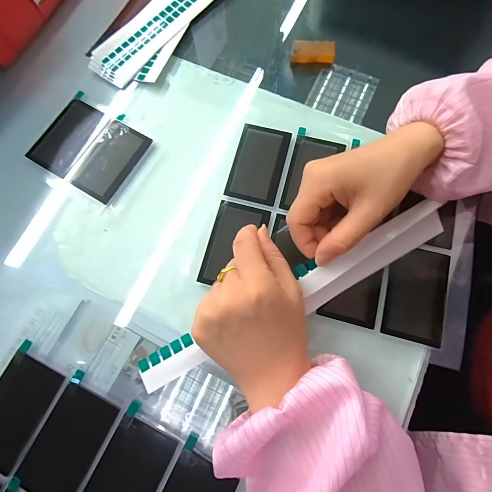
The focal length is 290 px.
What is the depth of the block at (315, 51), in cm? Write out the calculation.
Opposite edges: (291, 51), (335, 53)
True size ≈ 5.0 cm
Size in the image = sqrt((335 - 291)^2 + (53 - 51)^2) = 44 px
Depth = focal length * true size / size in the image = 290 * 5.0 / 44 = 33.0 cm
